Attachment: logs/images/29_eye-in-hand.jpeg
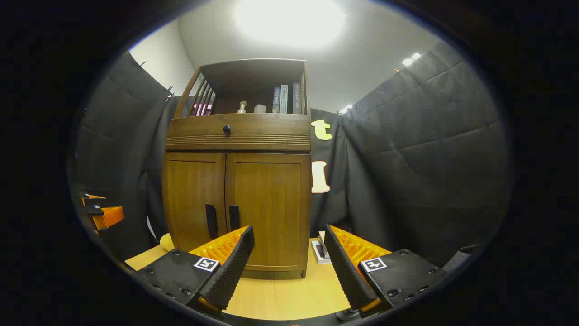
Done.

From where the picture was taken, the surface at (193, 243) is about 39.5 centimeters away.
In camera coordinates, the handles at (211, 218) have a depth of 39.1 centimeters.
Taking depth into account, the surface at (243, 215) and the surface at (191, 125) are 42.1 centimeters apart.
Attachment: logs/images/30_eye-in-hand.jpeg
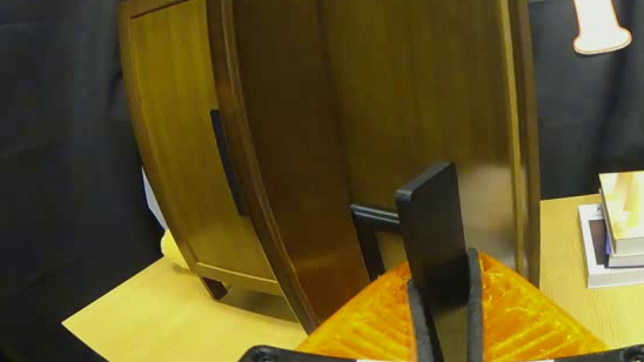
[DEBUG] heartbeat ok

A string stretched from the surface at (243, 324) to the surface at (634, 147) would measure 112.0 centimeters.
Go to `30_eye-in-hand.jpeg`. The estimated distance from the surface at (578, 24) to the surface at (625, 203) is 63.7 centimeters.
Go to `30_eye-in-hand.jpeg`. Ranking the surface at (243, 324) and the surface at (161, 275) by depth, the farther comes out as the surface at (161, 275).
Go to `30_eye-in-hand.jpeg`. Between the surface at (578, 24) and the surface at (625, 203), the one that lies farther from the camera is the surface at (578, 24).
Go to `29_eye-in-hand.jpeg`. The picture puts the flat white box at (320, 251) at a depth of 68.9 centimeters.
